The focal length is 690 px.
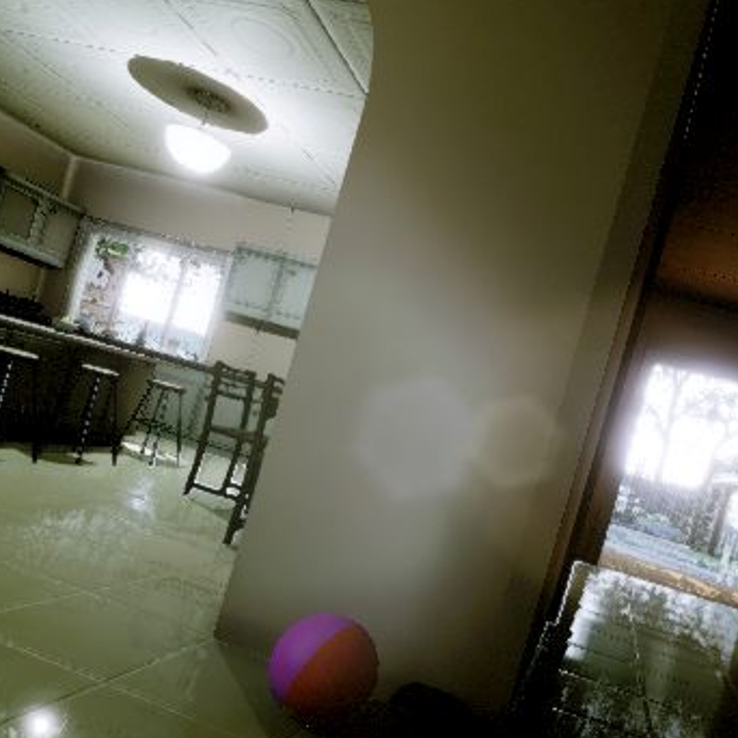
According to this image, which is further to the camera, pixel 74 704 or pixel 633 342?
pixel 633 342

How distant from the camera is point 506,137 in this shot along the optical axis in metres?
2.25

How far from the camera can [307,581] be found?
2245 mm

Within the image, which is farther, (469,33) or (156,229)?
(156,229)

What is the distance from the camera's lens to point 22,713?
1.62 meters

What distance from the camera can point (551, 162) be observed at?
2187 millimetres

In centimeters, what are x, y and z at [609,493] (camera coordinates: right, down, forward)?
(240, 123, 648)

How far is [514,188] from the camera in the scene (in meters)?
2.21

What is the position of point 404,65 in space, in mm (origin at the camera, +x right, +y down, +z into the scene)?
(140, -989, 2406)

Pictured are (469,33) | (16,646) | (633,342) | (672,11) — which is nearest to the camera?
(16,646)

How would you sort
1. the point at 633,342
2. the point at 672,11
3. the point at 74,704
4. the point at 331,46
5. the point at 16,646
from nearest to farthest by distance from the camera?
the point at 74,704 < the point at 16,646 < the point at 672,11 < the point at 633,342 < the point at 331,46

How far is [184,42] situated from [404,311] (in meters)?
3.43

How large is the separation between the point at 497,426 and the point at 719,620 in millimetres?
4326

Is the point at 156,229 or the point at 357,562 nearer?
the point at 357,562

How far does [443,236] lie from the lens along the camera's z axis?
2269 mm

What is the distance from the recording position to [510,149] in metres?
2.24

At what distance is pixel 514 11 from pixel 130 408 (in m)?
4.66

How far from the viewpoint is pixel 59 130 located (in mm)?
8120

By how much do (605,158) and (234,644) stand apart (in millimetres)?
1964

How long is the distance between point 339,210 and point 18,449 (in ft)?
11.3

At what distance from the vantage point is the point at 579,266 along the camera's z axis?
6.91 feet

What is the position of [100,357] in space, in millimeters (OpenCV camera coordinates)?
(-1957, -54, 5593)

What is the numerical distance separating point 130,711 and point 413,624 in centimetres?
81
